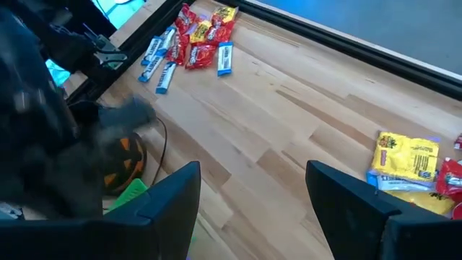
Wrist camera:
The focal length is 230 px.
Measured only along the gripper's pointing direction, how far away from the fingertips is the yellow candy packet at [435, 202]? Roughly 0.159 m ahead of the tips.
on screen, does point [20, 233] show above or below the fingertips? Point [20, 233] appears below the fingertips in the image.
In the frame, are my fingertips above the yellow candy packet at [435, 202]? Yes.
